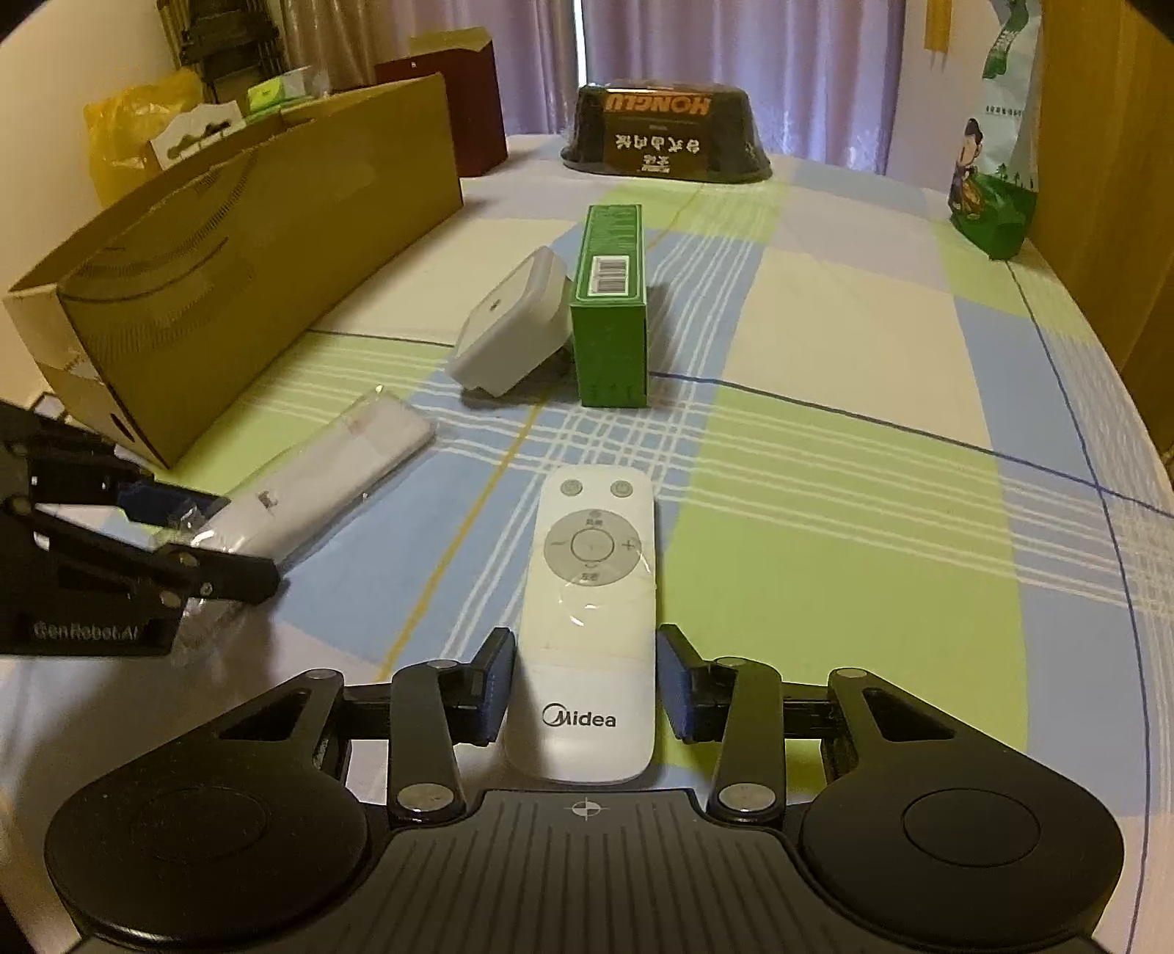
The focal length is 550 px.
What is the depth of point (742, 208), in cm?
39.6
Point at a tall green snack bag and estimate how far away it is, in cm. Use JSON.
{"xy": [996, 187], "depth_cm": 30.7}
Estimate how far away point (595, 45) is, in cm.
106.7
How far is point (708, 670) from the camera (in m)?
0.102
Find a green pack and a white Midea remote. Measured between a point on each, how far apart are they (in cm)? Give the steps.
Green pack: at (609, 299), depth ~ 20.7 cm
White Midea remote: at (580, 720), depth ~ 12.9 cm
Difference across the image ~ 13.6 cm
Depth difference = 20.7 - 12.9 = 7.8 cm
Distance = sqrt(difference across the image**2 + depth difference**2) = sqrt(13.6**2 + 7.8**2) = 15.7 cm
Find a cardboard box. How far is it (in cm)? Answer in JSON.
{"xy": [156, 312], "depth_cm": 20.5}
